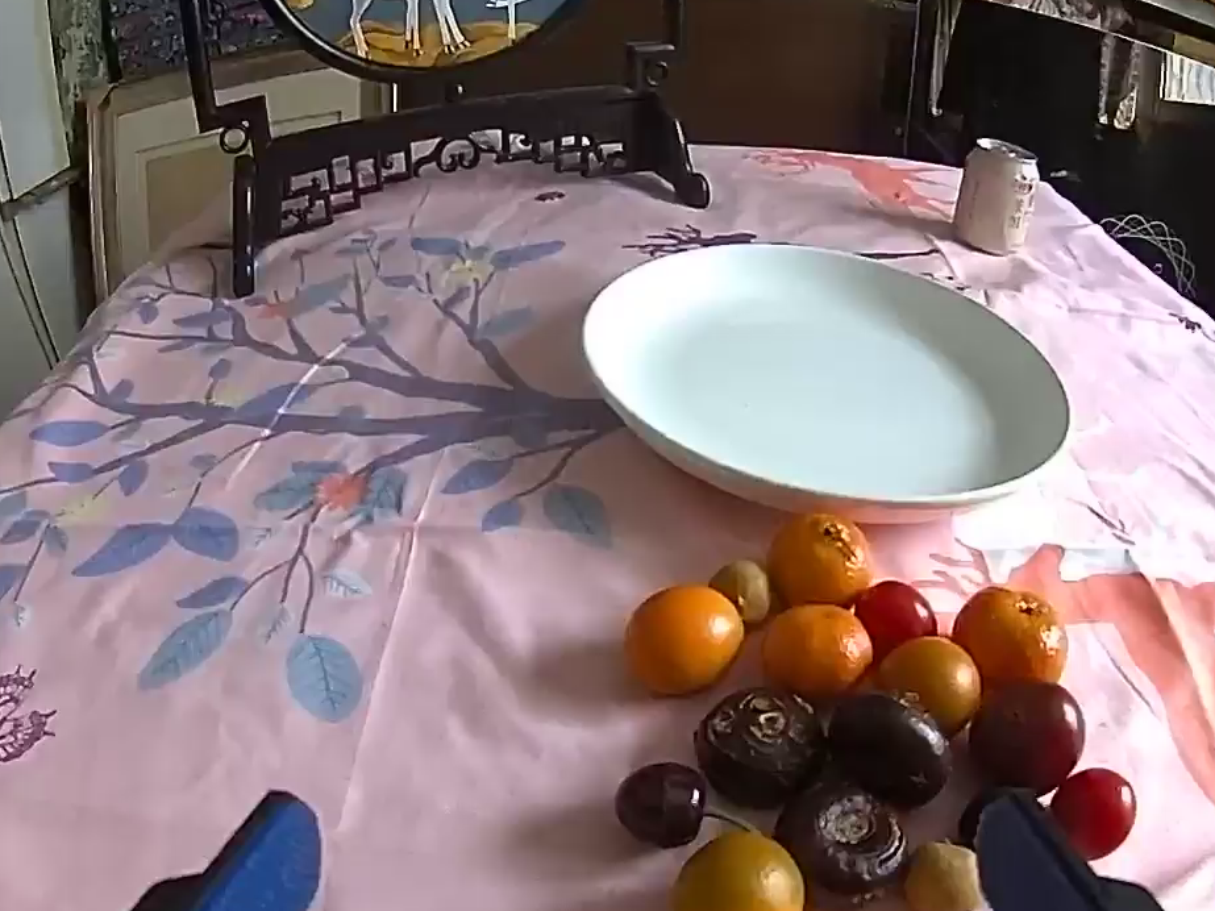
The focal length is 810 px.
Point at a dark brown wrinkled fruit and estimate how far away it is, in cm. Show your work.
Position in the image: (758, 741)
Edge pixels: (718, 703), (801, 786)
Span in the image = sqrt((801 - 718)**2 + (786 - 703)**2) = 117 px
Actual span ~ 3.8 cm
Depth = focal length * actual span / span in the image = 810 * 3.8 / 117 = 26.3 cm
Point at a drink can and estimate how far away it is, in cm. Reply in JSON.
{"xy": [999, 183], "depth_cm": 56.1}
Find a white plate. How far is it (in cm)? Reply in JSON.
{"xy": [802, 379], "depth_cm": 42.2}
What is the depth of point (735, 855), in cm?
20.5
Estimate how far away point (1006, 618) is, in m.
0.27
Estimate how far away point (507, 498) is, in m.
0.35
